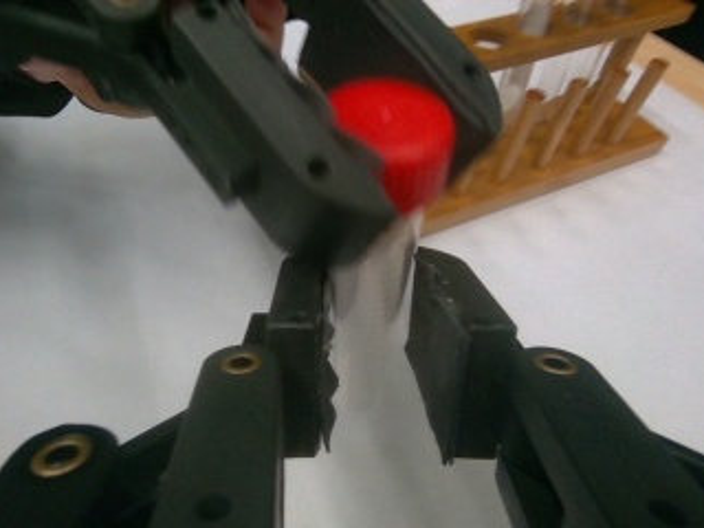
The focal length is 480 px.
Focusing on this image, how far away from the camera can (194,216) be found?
281 mm

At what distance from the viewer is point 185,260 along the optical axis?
0.261 metres

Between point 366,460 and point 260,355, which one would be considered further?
point 366,460

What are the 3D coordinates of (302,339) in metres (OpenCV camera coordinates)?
(-0.007, 0.011, 0.071)

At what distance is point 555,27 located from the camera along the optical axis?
0.878 ft

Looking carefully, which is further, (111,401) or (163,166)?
(163,166)

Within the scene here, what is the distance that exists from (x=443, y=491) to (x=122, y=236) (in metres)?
0.215

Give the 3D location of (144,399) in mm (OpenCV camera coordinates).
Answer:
(-94, 61, 211)

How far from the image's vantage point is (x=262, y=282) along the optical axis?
25.4 centimetres

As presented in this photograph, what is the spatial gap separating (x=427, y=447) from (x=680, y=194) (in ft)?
0.795

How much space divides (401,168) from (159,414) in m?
0.183

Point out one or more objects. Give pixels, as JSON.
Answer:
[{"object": "clear tube", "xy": [375, 282]}]

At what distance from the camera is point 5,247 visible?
0.852 feet

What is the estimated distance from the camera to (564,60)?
0.294 metres

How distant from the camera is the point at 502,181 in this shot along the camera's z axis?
0.945 ft

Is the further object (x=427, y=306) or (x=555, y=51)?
(x=555, y=51)

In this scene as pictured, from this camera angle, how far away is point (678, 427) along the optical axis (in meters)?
0.219

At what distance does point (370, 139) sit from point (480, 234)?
0.748 feet
